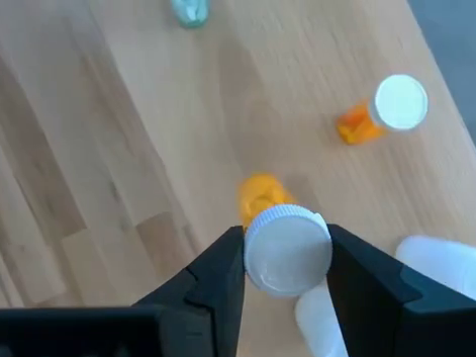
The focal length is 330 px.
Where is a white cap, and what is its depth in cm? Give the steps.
Position in the image: (287, 239)
Endpoints: (288, 204), (288, 295)
Span in the image = 295 - 204 = 91 px
Real span ≈ 2.6 cm
Distance from the camera = focal length × real span / span in the image = 330 × 2.6 / 91 = 9.4 cm
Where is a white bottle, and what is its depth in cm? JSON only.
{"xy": [316, 319], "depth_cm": 20.4}
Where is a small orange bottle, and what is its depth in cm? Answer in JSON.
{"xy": [393, 112], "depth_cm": 15.3}
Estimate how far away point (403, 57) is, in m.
0.222
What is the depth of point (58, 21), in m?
0.342
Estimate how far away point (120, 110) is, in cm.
34.6
